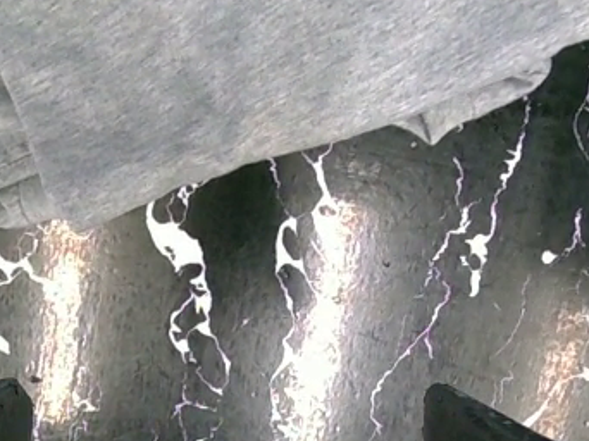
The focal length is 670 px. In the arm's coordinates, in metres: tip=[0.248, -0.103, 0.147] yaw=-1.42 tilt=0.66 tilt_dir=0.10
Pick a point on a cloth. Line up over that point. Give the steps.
Cloth: at (124, 49)
Where the gripper would land: (223, 294)
Offset right in the image ≈ -0.036 m
Offset up in the image ≈ 0.092 m
Image right, in the arm's axes = (cos(yaw), sin(yaw)) = (cos(-1.42), sin(-1.42)) = (0.150, -0.989)
Image up, in the arm's axes = (-sin(yaw), cos(yaw)) = (0.989, 0.150)
Move = offset right × image right + offset up × image up = -0.036 × (0.150, -0.989) + 0.092 × (0.989, 0.150) = (0.086, 0.049) m
Target = tip + move = (0.248, -0.103) + (0.086, 0.049) = (0.334, -0.054) m
Distance to move = √(0.086² + 0.049²) = 0.099 m
Lined up before the move (within 0.02 m)? 0.099 ≥ 0.02, so no
